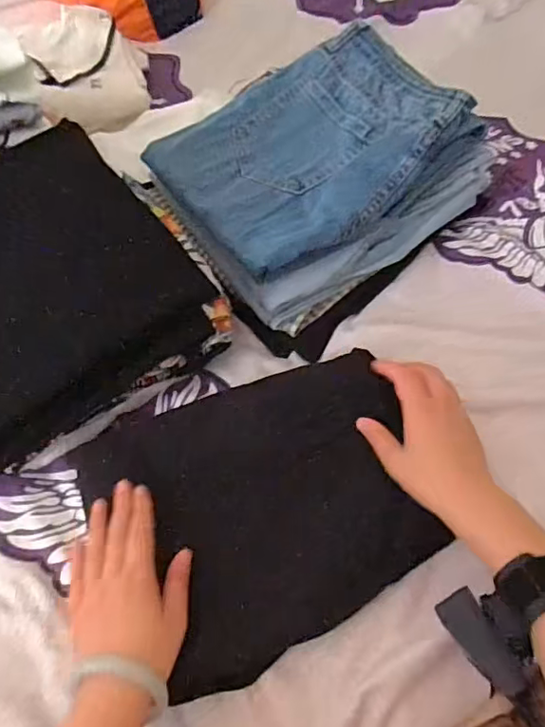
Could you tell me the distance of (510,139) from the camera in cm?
72.1

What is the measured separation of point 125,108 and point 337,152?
1.108 ft

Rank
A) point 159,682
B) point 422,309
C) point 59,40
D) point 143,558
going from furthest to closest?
1. point 59,40
2. point 422,309
3. point 143,558
4. point 159,682

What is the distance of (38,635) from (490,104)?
0.842m

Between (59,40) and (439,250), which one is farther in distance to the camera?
(59,40)

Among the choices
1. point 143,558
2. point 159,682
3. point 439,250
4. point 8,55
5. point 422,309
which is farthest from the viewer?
point 439,250

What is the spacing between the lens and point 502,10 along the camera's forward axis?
0.842 metres

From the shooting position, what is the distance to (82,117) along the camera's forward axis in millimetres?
732

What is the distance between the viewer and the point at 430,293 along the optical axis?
59.6 cm

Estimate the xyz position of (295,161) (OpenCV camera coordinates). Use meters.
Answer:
(0.024, -0.211, 0.583)

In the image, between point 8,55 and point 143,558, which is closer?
point 143,558

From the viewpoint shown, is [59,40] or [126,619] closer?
[126,619]

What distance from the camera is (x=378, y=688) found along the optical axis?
1.380 ft

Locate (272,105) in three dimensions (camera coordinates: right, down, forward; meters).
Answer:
(-0.001, -0.281, 0.608)

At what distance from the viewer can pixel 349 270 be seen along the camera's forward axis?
57.4cm

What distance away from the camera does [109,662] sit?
0.383 m

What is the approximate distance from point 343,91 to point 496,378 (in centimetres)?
34.8

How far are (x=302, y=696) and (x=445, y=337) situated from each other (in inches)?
13.57

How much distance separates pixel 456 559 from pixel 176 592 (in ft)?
0.751

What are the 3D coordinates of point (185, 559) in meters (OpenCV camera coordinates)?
(-0.070, 0.159, 0.451)

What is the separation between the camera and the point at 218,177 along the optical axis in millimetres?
573

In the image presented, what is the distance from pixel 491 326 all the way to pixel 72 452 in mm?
433

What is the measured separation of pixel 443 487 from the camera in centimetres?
42.1
